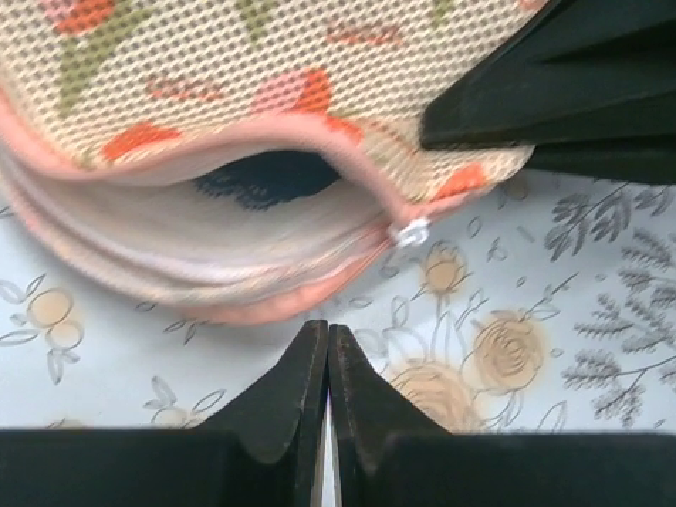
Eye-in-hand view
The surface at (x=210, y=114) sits one hundred sixty-five millimetres from the camera.
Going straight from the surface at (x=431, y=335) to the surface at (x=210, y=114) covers one hundred five millimetres.
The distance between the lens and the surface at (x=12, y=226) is one hundred seventy-three millimetres.
